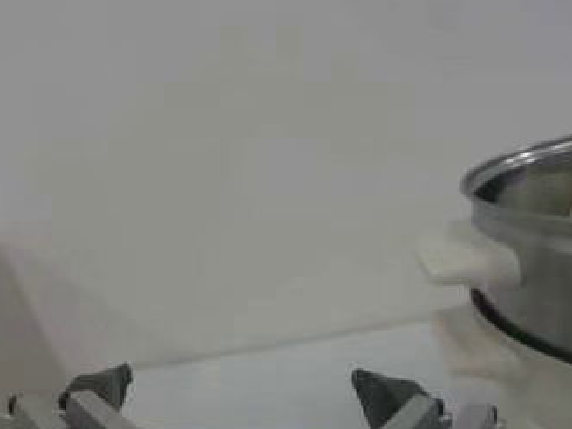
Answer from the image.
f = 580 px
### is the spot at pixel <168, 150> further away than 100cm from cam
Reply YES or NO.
NO

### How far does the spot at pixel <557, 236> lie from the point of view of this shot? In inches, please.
Estimated at 11.4in.

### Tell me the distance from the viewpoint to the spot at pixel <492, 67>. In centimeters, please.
Close to 65.0cm.

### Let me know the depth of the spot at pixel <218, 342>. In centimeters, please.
68.1cm from the camera.

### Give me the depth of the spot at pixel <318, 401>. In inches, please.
21.7in.

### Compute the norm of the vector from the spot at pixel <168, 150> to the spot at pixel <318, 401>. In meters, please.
Just about 0.318m.

